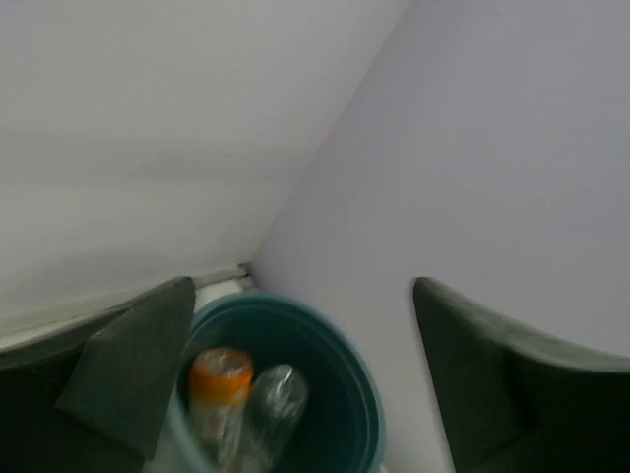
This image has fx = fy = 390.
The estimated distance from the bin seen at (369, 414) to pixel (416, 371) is 9.2 inches.
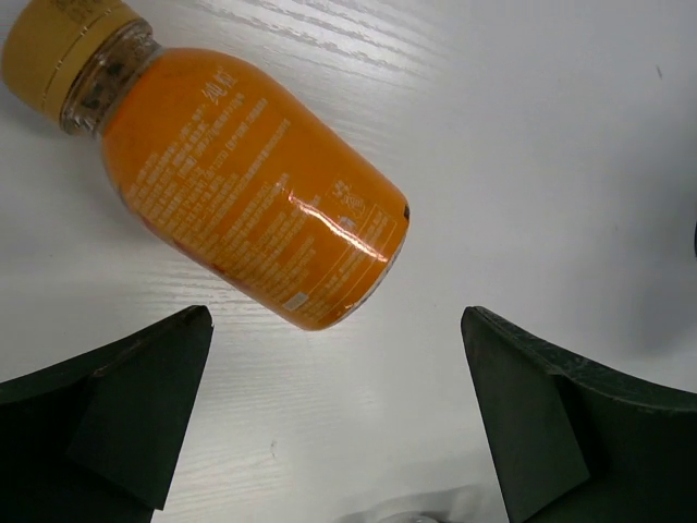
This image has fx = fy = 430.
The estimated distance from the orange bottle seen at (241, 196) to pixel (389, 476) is 10.3 inches.
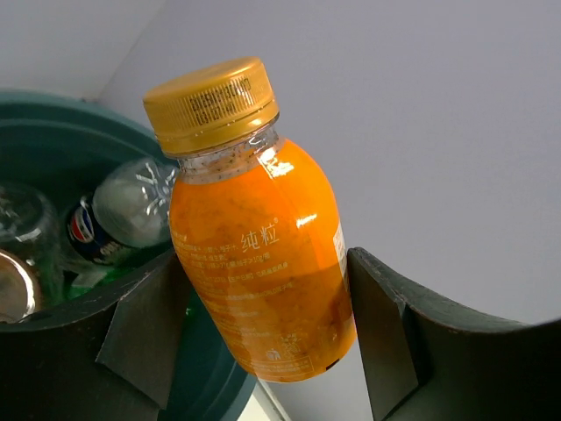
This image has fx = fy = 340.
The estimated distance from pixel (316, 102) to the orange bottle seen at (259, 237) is 14.2 inches.
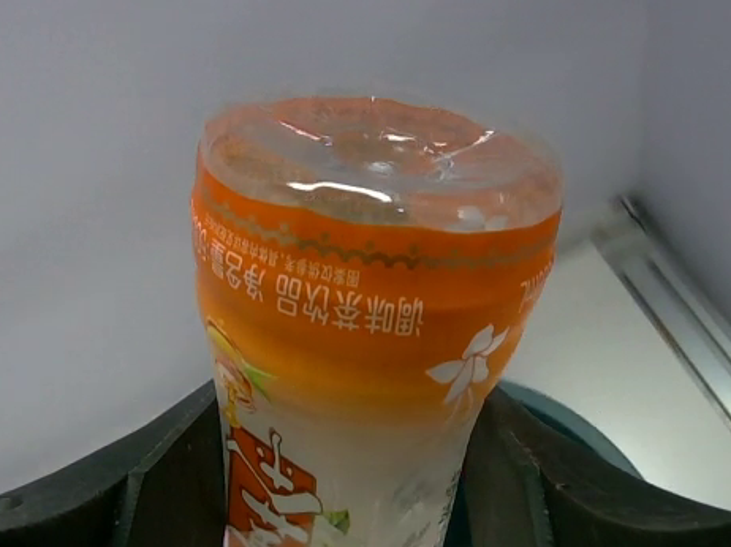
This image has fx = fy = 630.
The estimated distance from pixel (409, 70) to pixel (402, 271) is 15.3 inches.
